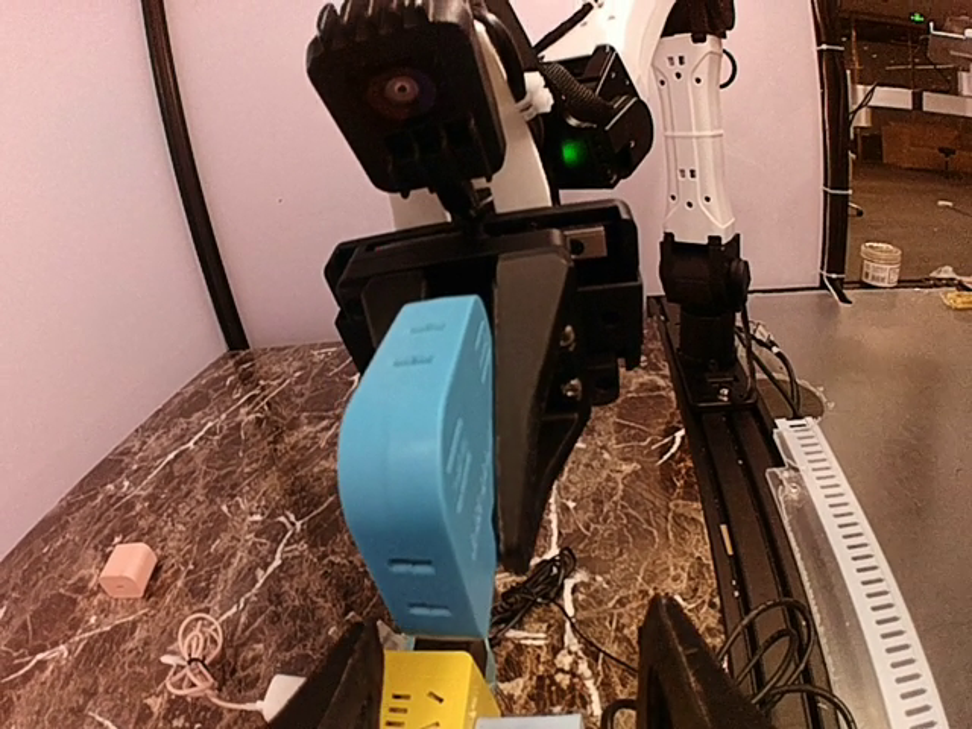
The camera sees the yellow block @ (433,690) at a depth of 18 centimeters.
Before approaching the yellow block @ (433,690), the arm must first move 2 centimeters to the left and 10 centimeters down.
